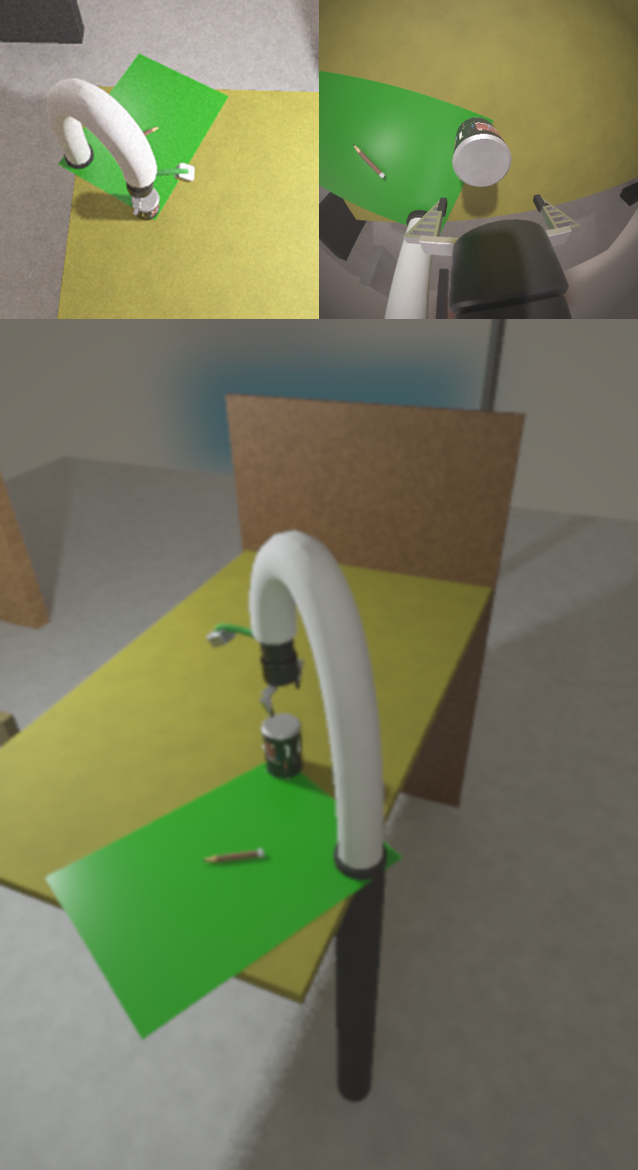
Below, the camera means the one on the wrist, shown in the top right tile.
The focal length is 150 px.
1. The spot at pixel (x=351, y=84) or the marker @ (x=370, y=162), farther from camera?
The marker @ (x=370, y=162) is deeper.
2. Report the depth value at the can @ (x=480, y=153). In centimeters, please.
Looks like 17.9 cm.
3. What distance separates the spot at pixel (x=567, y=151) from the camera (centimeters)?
The spot at pixel (x=567, y=151) sits about 31.8 cm away.
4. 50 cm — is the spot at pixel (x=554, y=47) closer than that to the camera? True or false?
True.
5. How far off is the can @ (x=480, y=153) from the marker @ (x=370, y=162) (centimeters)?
Around 25.6 cm, point to point.
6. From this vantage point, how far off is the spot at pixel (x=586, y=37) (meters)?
The camera is 0.199 m from the spot at pixel (x=586, y=37).
